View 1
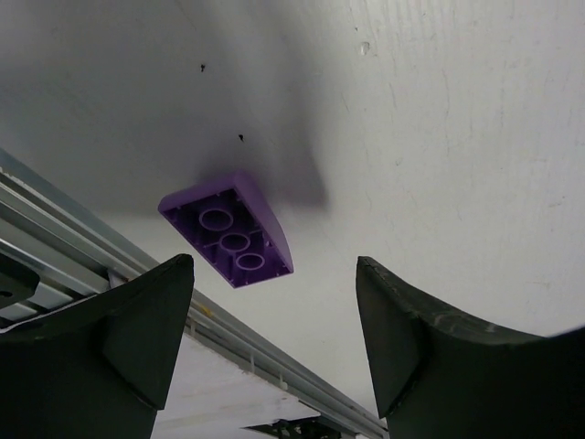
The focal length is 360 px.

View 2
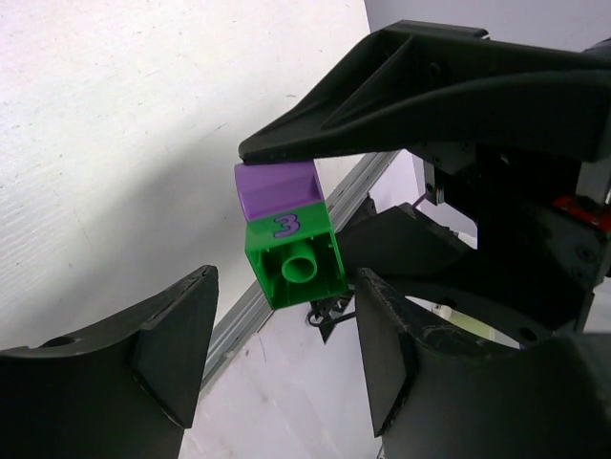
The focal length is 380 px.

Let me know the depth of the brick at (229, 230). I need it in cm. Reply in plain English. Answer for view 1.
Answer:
The camera is 14.7 centimetres from the brick at (229, 230).
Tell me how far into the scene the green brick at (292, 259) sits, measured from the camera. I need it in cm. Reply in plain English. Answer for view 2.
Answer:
It's 13.7 centimetres away.
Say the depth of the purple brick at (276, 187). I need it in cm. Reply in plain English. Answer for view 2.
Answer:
I'd say 14.4 centimetres.
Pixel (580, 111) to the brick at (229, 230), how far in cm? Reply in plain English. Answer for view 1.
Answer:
They're about 14.9 centimetres apart.
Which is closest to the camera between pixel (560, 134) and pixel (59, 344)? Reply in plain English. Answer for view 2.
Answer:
The nearer one is pixel (59, 344).
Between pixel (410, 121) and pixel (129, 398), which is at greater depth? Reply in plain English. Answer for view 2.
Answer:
Pixel (410, 121) lies farther out.
